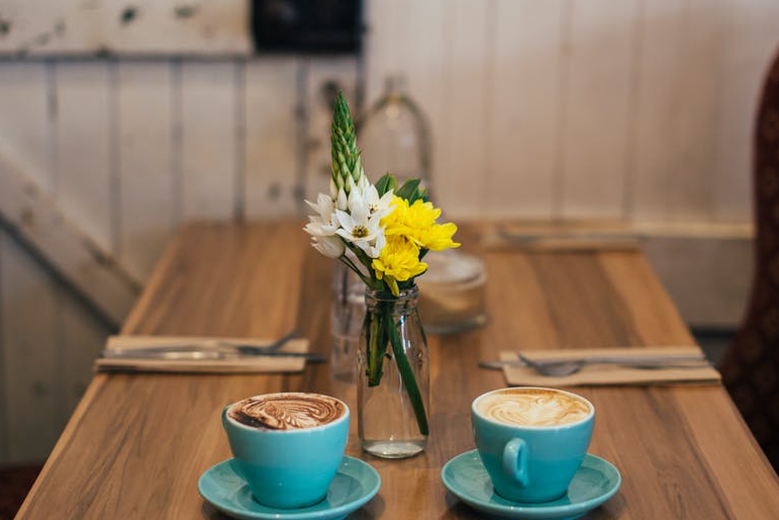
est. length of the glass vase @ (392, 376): 0.14m.
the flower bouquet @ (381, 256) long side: 0.30m.
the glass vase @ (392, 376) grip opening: 0.06m.
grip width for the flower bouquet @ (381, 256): 0.11m.
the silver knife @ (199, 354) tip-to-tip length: 0.23m.
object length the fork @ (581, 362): 0.18m.
